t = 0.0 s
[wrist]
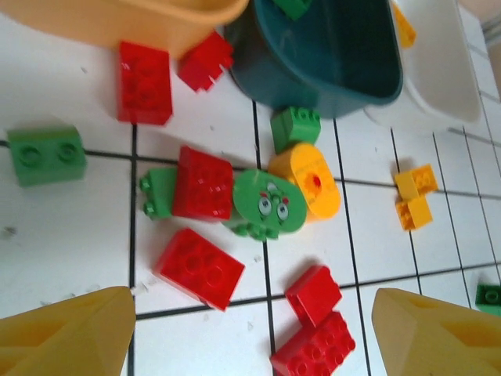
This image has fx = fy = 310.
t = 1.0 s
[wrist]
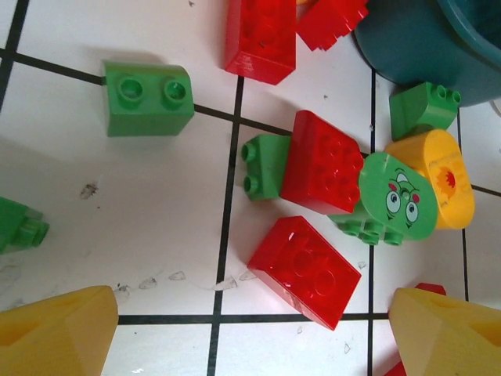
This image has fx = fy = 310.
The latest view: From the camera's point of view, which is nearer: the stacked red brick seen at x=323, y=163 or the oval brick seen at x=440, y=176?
stacked red brick

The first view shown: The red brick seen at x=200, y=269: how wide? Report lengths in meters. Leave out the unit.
0.033

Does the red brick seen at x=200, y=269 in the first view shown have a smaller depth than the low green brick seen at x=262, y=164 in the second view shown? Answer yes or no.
No.

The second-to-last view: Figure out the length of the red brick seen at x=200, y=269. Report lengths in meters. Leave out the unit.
0.051

